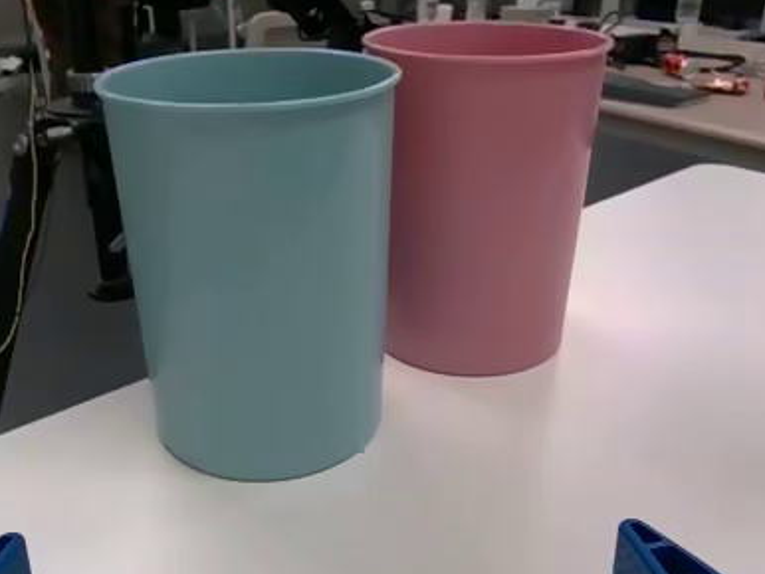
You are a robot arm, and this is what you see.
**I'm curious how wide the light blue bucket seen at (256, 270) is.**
0.15 m

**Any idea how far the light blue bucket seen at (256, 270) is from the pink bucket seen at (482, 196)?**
0.17 m

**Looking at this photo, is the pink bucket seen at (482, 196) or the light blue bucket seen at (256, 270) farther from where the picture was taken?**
The pink bucket

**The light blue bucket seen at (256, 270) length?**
0.27 m

